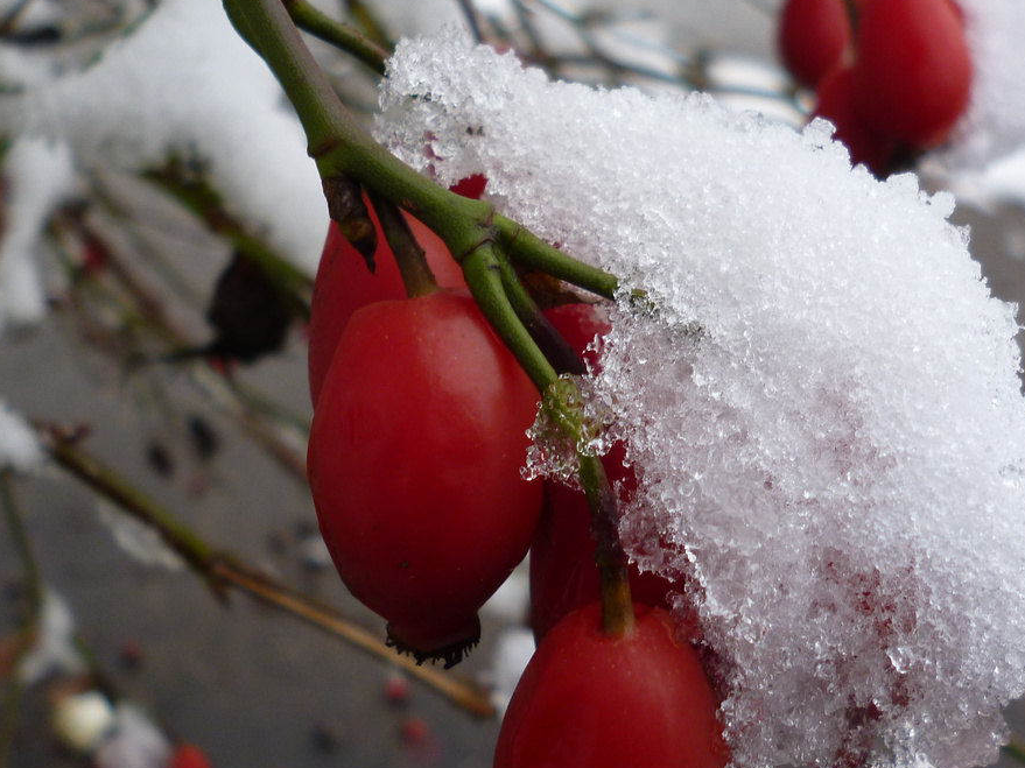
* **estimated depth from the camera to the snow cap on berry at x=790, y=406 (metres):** 0.064
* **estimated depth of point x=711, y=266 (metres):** 0.064
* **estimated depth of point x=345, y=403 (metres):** 0.060
